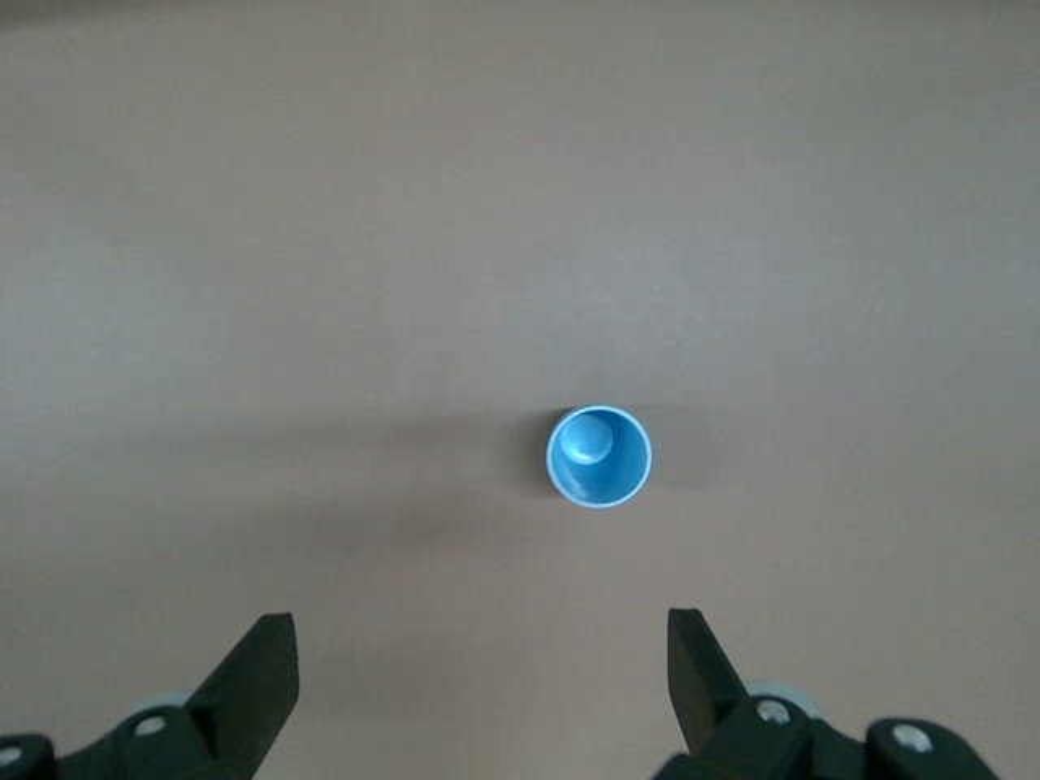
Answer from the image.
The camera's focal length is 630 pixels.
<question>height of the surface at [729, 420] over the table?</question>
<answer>Around 0 mm</answer>
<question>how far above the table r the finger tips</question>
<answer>Around 417 mm</answer>
